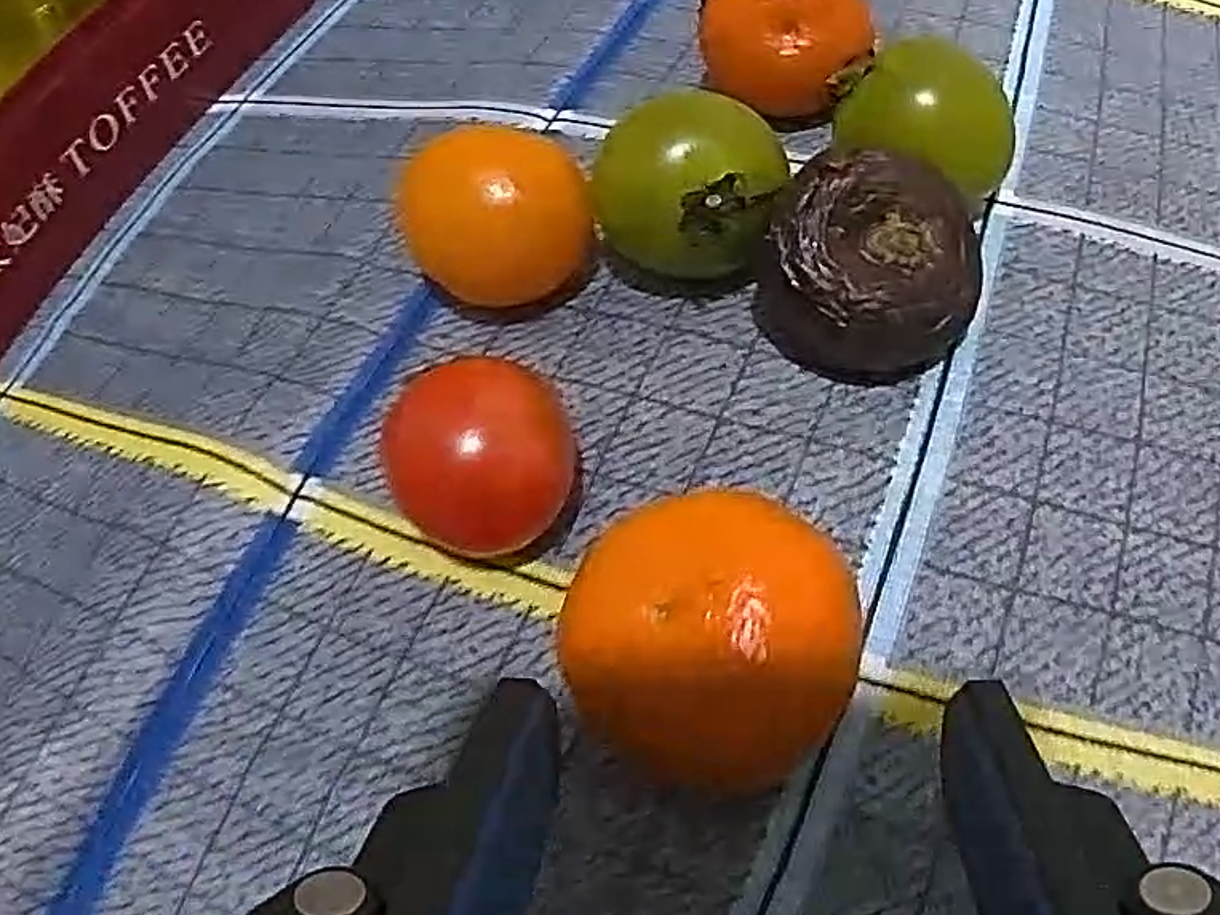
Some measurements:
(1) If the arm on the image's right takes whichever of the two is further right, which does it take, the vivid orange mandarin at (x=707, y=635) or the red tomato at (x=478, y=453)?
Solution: The vivid orange mandarin.
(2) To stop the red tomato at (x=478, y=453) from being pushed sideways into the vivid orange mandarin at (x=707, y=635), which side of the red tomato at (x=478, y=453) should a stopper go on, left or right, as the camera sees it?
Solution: Right.
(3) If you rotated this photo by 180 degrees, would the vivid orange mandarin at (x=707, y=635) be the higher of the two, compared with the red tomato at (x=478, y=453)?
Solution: Yes.
